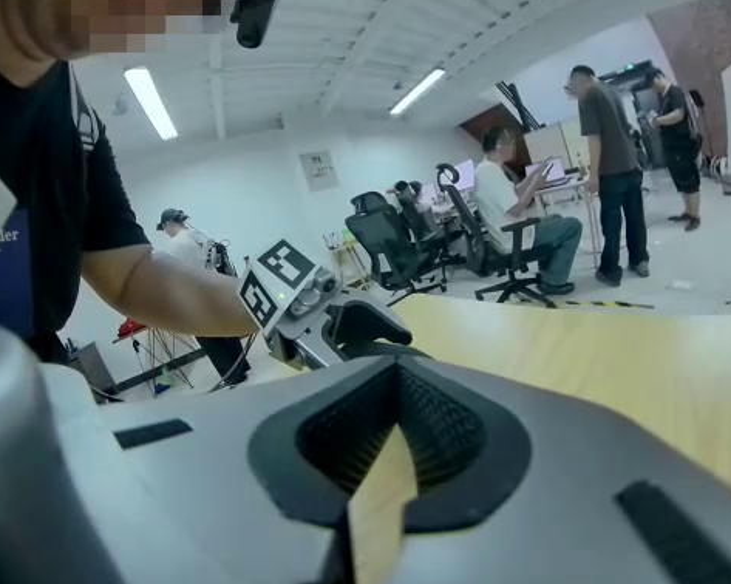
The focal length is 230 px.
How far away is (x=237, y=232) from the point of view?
2.80 meters

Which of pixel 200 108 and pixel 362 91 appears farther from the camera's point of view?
pixel 362 91

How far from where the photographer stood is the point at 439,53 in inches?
77.75

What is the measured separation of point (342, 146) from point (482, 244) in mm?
2897

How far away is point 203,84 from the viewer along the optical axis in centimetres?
156.9

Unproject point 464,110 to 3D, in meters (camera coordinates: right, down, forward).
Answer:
(1.856, -3.457, 3.376)

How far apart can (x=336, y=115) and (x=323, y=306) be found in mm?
3916

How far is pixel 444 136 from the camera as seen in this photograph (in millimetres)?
3910

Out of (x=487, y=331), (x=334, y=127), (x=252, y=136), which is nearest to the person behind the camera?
(x=487, y=331)

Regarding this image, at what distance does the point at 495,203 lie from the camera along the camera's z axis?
116.3 centimetres

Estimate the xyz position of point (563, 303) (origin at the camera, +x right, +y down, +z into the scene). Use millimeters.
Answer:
(1259, 124, 1208)

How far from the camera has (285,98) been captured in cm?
237.2

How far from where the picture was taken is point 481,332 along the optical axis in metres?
0.33

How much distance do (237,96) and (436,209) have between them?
272.9 centimetres

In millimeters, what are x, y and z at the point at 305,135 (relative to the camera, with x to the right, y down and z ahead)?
(-934, -2217, 2877)

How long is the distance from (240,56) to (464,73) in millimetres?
3106

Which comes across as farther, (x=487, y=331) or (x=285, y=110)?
(x=285, y=110)

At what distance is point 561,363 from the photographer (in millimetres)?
214

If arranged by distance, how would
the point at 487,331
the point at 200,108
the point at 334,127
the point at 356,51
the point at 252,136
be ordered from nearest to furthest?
1. the point at 487,331
2. the point at 356,51
3. the point at 200,108
4. the point at 252,136
5. the point at 334,127

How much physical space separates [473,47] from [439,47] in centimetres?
46.9

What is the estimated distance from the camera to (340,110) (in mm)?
3056

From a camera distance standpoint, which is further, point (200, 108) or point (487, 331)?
point (200, 108)

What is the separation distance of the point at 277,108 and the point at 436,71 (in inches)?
86.80
